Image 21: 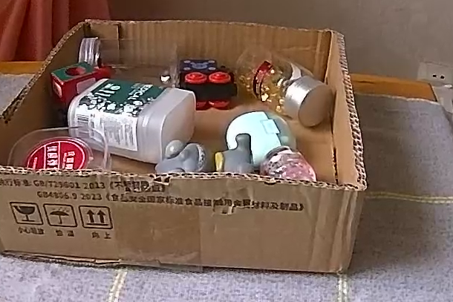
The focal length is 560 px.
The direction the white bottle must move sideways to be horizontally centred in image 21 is right.
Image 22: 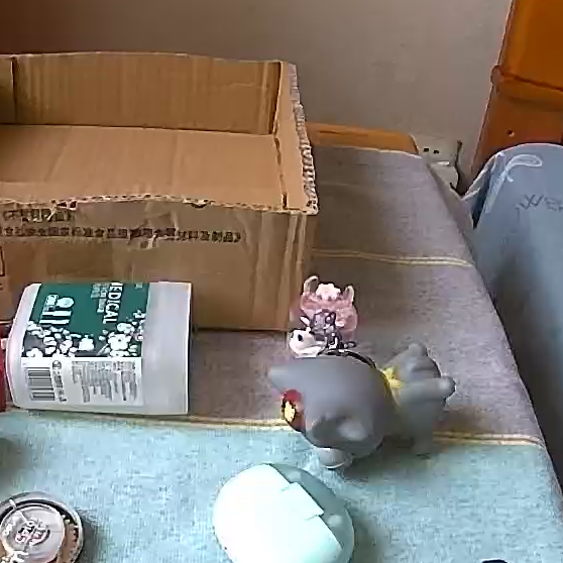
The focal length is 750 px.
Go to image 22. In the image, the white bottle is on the left.
